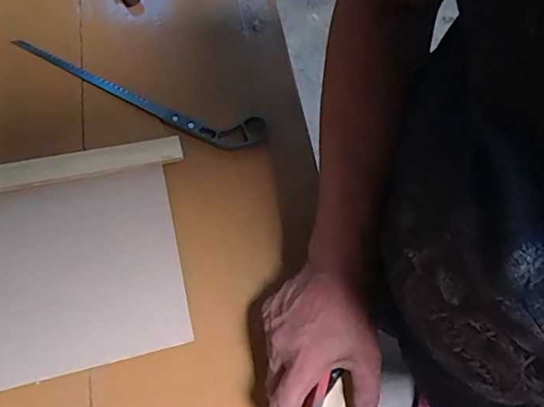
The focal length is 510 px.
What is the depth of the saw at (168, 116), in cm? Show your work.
Opposite edges: (13, 44), (266, 126)
True size ≈ 30.4 cm
Size in the image = √((266 − 13)² + (126 − 44)²) = 266 px
Depth = focal length × true size ÷ size in the image = 510 × 30.4 ÷ 266 = 58.3 cm
